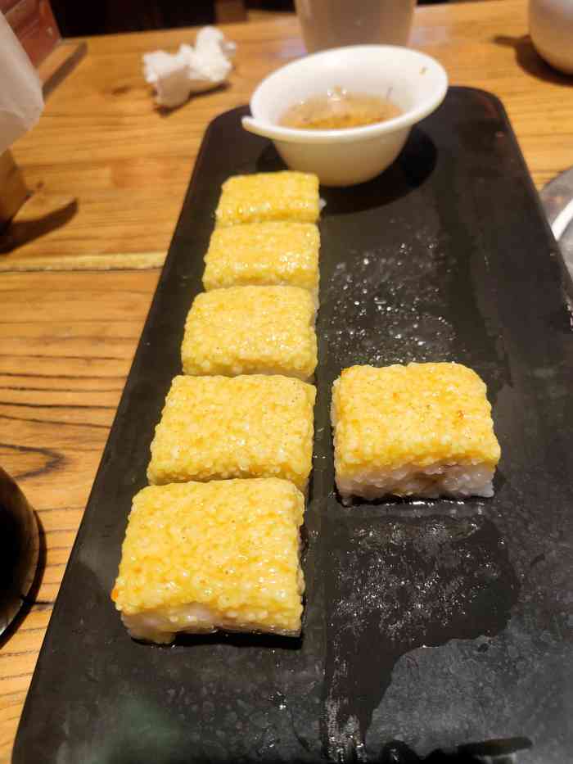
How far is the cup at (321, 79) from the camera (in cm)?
25.9
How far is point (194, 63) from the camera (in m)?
0.340
